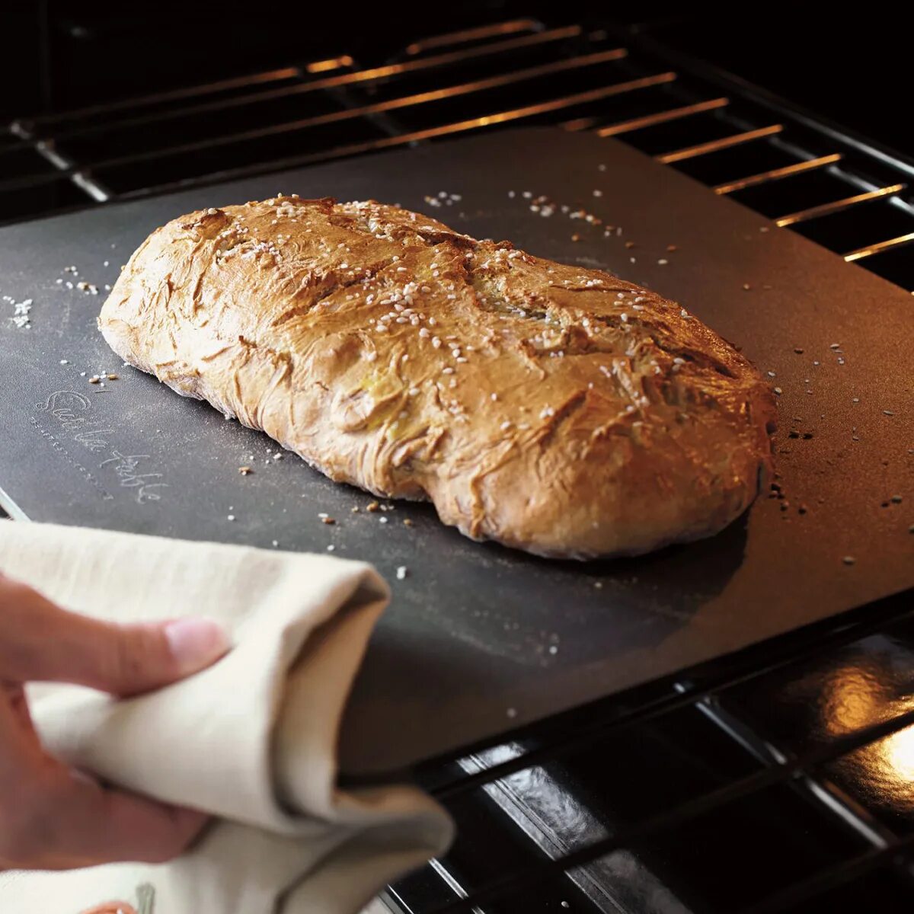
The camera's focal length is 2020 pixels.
measured depth of the baked bread loaf at pixel (451, 374) - 73cm
